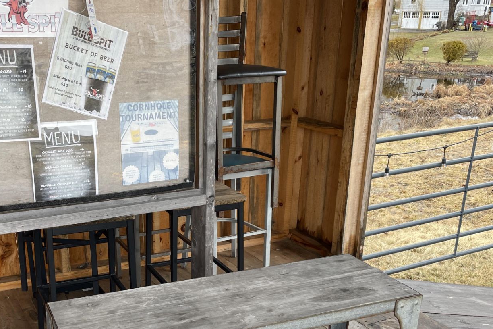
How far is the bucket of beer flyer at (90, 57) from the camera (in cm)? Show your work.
Endpoints: (95, 17), (71, 110)
Real size ≈ 28.3 cm
Size in the image = √((95 - 71)² + (110 - 17)²) = 96 px
Focal length ≈ 570 px
Distance from the camera = focal length × real size / size in the image = 570 × 28.3 / 96 = 168.0 cm
